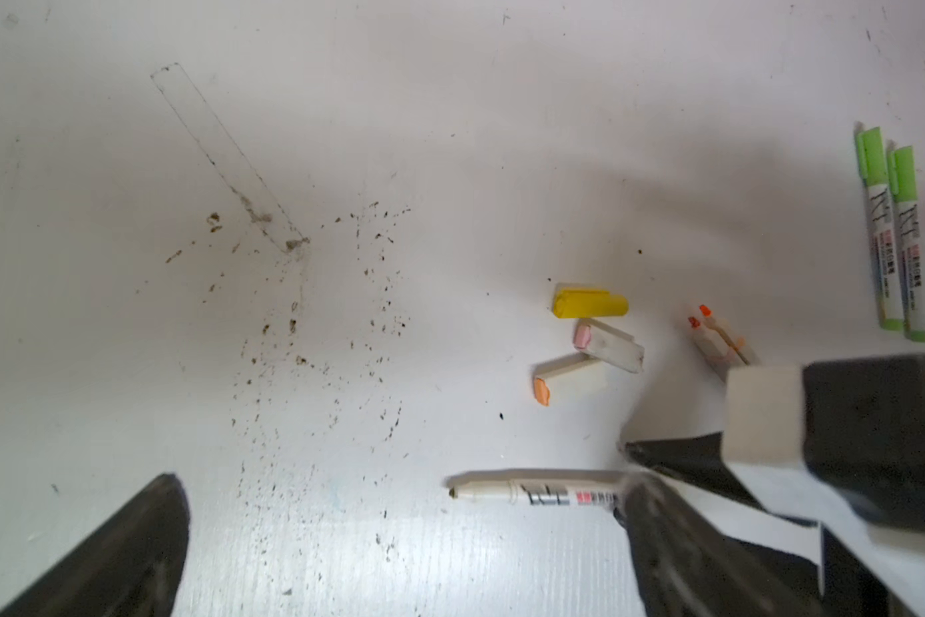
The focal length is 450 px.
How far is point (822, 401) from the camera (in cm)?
11.7
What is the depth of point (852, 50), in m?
0.355
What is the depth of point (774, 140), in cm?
30.7
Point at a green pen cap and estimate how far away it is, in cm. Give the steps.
Pixel: (870, 150)
Edges: (866, 130), (876, 184)
Size in the image = √((876 − 866)² + (184 − 130)²) = 55 px
Actual size ≈ 3.9 cm
Distance = focal length × actual size / size in the image = 450 × 3.9 / 55 = 31.9 cm
